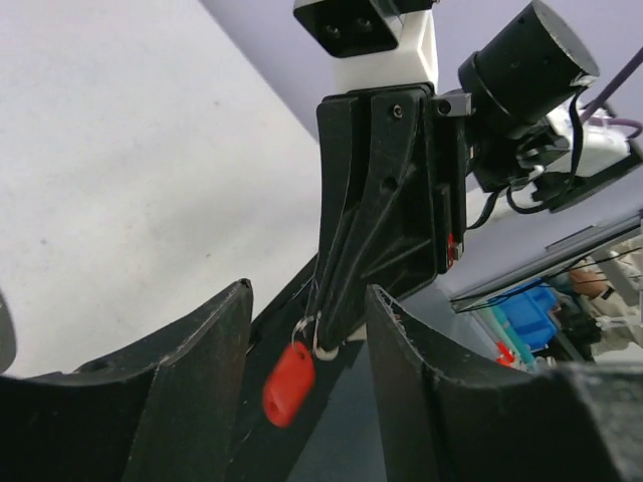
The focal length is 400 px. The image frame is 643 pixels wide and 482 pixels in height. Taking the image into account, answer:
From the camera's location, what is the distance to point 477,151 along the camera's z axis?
249 millimetres

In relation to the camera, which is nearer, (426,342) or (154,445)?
(154,445)

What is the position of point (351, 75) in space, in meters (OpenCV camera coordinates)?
(0.016, -0.088, 0.204)

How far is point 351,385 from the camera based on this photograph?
23.65 inches

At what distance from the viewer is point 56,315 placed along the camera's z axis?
0.388m

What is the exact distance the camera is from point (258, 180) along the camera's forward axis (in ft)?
2.210

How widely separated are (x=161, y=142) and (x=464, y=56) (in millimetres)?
534

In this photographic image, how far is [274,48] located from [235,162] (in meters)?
0.332

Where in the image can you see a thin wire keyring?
[309, 328]

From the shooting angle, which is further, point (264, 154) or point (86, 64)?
point (264, 154)

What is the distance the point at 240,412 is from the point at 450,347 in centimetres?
43.4

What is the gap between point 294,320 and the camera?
58.3cm

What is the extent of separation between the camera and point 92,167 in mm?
487

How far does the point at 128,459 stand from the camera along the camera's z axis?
6.2cm

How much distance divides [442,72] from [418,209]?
62.7 cm

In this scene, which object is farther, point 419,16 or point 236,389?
point 419,16

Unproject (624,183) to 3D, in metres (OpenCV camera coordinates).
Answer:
(0.531, -0.108, 0.679)

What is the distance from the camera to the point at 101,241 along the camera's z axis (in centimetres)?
45.2

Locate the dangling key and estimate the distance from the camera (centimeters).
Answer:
(289, 384), 17.0 centimeters
